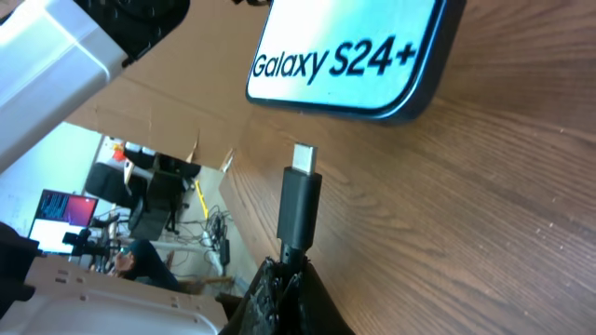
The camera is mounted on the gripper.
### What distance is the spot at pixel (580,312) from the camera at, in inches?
9.3 in.

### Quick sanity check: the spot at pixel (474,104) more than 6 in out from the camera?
Yes.

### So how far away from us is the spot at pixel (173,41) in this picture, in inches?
27.5 in.

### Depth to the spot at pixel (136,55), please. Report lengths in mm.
195 mm.

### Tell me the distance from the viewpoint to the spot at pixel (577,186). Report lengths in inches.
10.2 in.

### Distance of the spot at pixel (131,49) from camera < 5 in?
No.

